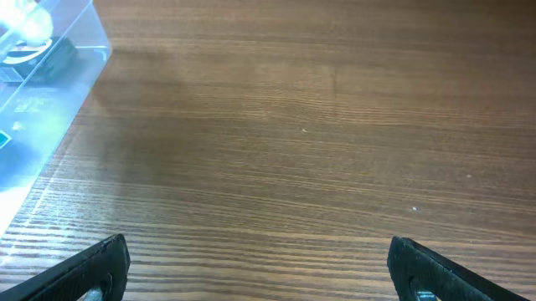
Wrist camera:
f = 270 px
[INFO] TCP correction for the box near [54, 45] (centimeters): left by 19.8, up by 5.5
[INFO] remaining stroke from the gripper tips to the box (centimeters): 19.6
